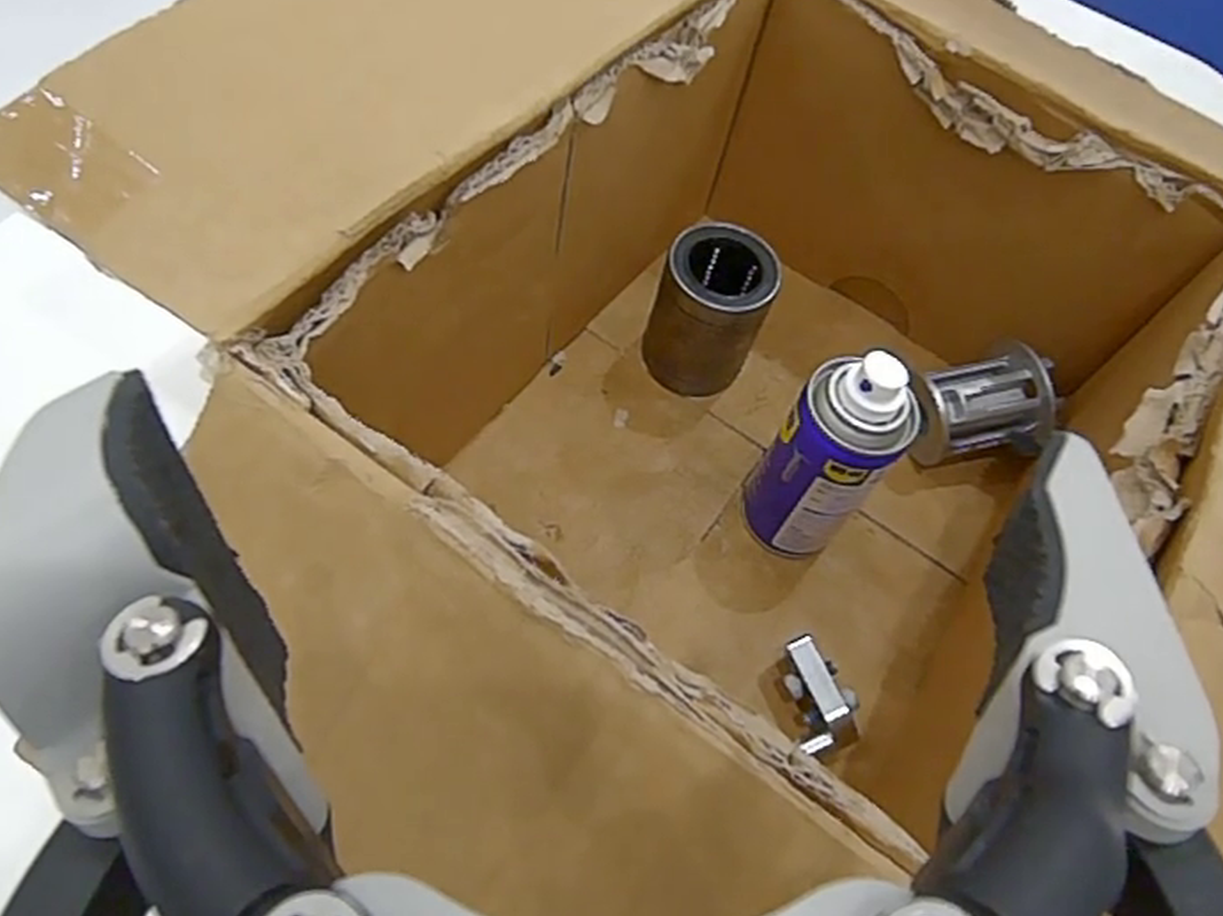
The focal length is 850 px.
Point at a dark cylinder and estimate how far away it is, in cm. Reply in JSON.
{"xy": [711, 303], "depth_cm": 35.8}
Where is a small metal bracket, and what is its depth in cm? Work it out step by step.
Position in the image: (825, 693)
Edges: (804, 634), (833, 747)
Span in pixels = sqrt((833 - 804)**2 + (747 - 634)**2) = 117 px
Physical span ~ 4.3 cm
Distance from the camera = focal length * physical span / span in pixels = 850 * 4.3 / 117 = 31.2 cm
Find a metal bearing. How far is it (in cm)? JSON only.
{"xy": [981, 401], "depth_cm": 38.8}
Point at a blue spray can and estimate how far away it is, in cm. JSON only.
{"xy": [825, 461], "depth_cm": 31.6}
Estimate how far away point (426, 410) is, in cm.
32.1
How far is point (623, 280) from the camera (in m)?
0.435
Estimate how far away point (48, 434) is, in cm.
9.2
